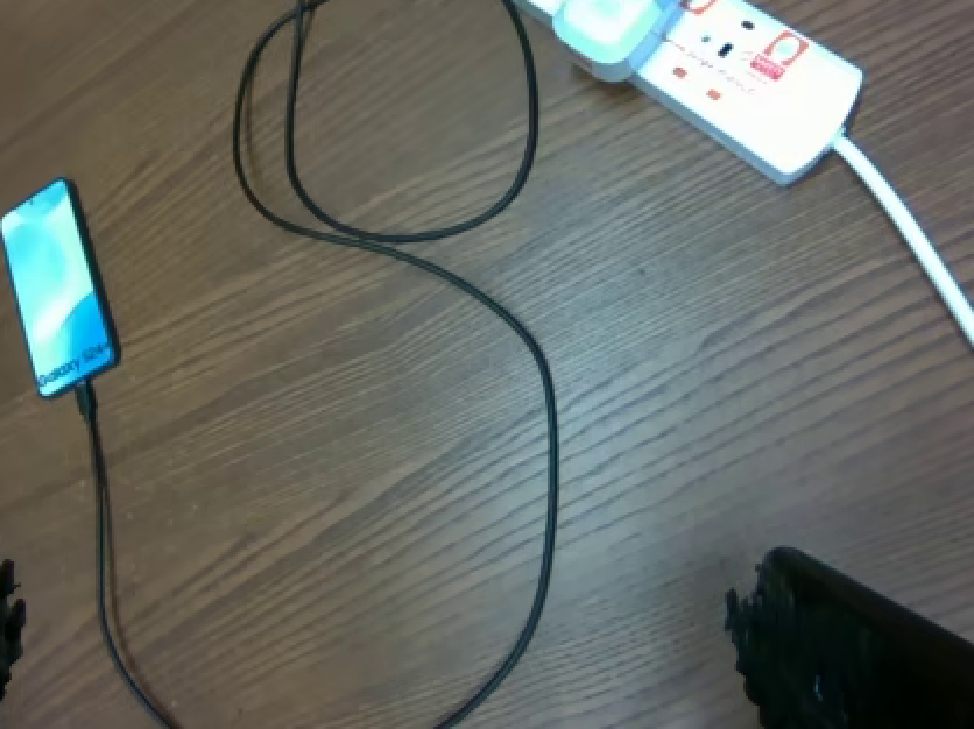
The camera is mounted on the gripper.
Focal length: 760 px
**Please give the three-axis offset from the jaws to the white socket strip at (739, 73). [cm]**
Right by 18.0 centimetres / up by 1.9 centimetres / forward by 33.7 centimetres.

